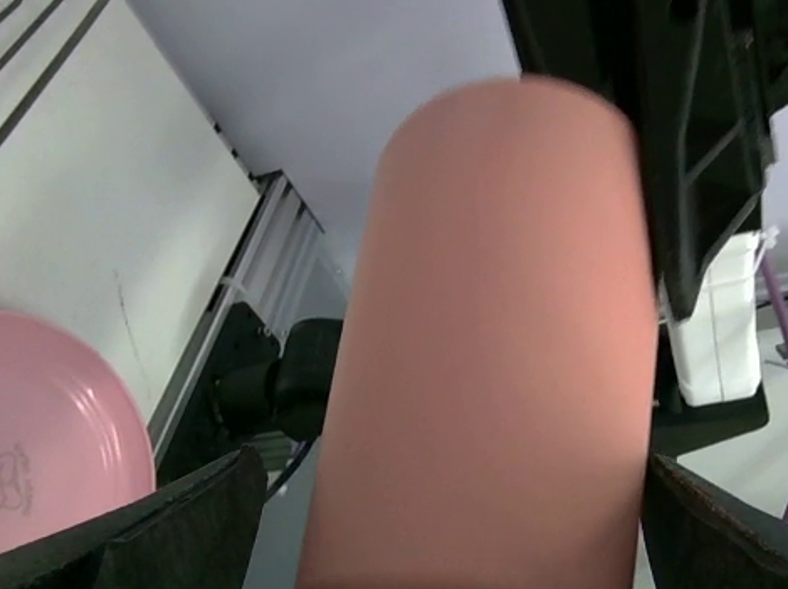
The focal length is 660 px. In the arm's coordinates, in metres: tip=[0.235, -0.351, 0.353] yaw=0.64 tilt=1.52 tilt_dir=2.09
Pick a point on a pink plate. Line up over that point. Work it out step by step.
Pink plate: pixel (46, 448)
Where the gripper would land: (448, 465)
Gap right in the image: about 0.120 m, after correcting for the viewing angle (in raw pixels, the point is left of the landing spot)
Gap up in the image: about 0.119 m
Image right, in the arm's axes = (cos(yaw), sin(yaw)) = (cos(0.64), sin(0.64)) = (0.802, 0.597)
Image up, in the arm's axes = (-sin(yaw), cos(yaw)) = (-0.597, 0.802)
Move = gap right * image right + gap up * image up = 0.120 * (0.802, 0.597) + 0.119 * (-0.597, 0.802) = (0.025, 0.167) m
New position = tip + move = (0.235, -0.351) + (0.025, 0.167) = (0.260, -0.184) m
Distance to move = sqrt(0.025^2 + 0.167^2) = 0.169 m
Already lined up (within 0.02 m)? 0.169 >= 0.02, so no
